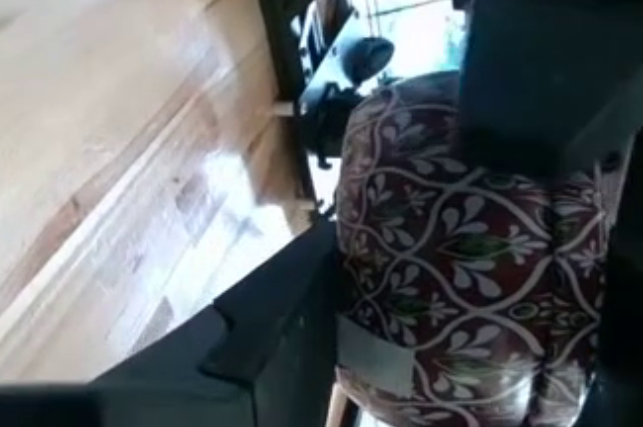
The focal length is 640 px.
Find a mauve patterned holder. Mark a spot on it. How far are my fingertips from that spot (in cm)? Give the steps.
Where the fingertips would meet: at (470, 243), depth ≈ 10.9 cm
Mauve patterned holder: at (471, 244), depth ≈ 9.0 cm
Ahead = object depth - fingertip depth = 9.0 - 10.9 = -1.9 cm
Right of the fingertips ≈ -0.2 cm
Down from the fingertips ≈ -0.3 cm
Distance = √(ahead² + right² + down²) = √((-1.9)² + (-0.2)² + (-0.3)²) = 1.9 cm
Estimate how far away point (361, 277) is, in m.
0.094
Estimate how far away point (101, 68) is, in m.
0.330
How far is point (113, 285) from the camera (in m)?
0.343
